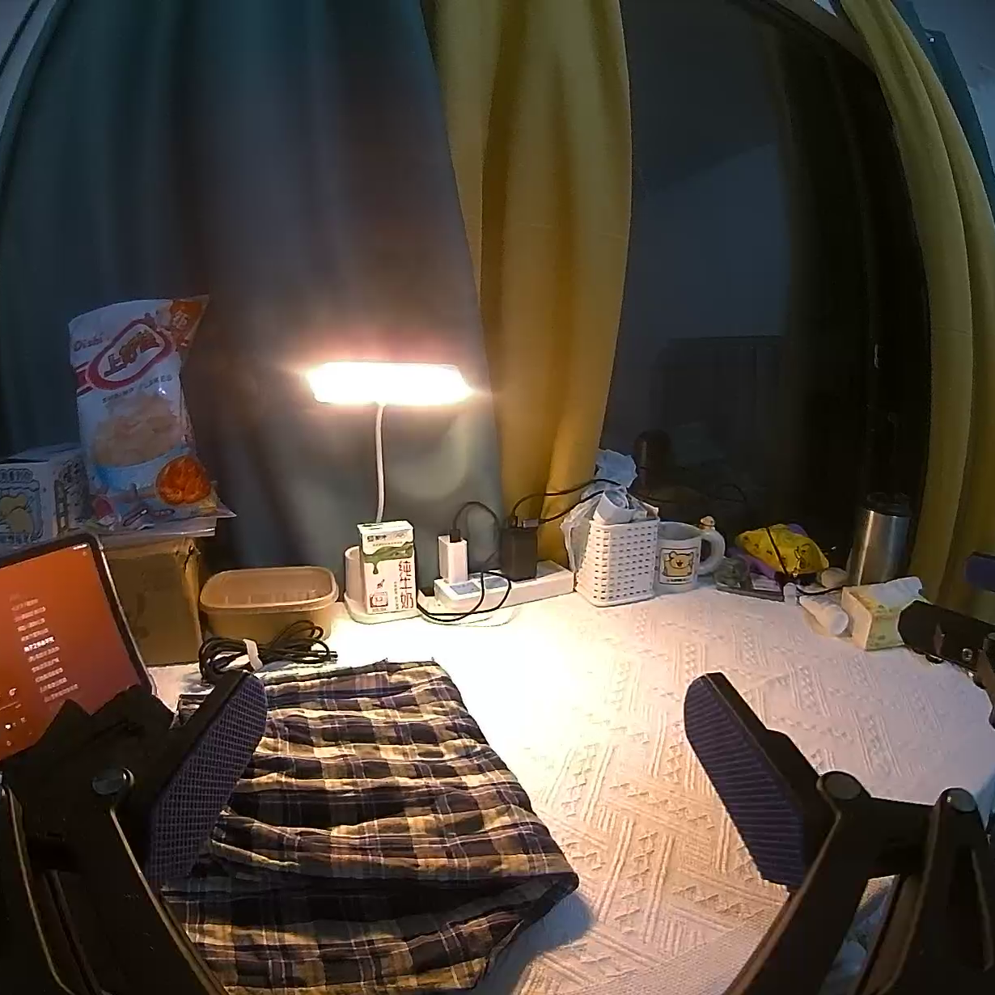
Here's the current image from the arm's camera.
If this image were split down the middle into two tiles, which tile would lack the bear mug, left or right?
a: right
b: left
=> b
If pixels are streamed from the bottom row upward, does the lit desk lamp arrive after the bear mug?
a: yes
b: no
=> a
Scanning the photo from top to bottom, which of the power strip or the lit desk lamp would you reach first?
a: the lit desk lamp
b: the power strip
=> a
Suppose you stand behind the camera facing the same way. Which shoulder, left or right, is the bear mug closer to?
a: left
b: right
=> b
